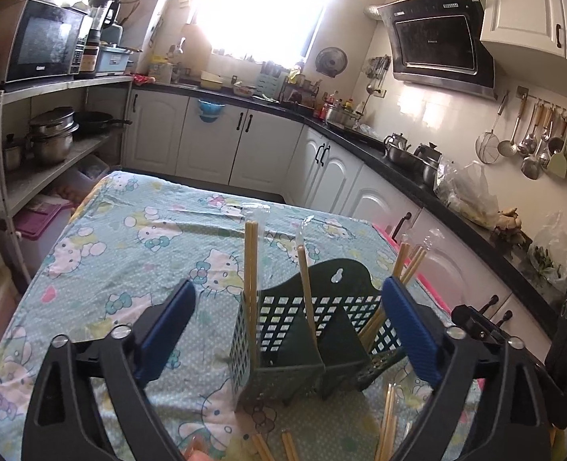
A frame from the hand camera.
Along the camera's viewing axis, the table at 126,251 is 34 centimetres out.
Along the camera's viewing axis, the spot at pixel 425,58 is 106 centimetres out.
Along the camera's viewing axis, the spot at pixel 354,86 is 200 centimetres out.
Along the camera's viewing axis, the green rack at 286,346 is 25 centimetres out.
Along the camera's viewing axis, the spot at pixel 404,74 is 131 centimetres out.
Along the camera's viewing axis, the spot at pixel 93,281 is 26 centimetres out.
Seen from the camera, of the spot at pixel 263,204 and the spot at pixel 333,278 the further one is the spot at pixel 263,204.
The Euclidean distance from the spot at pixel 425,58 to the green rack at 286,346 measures 168 centimetres.
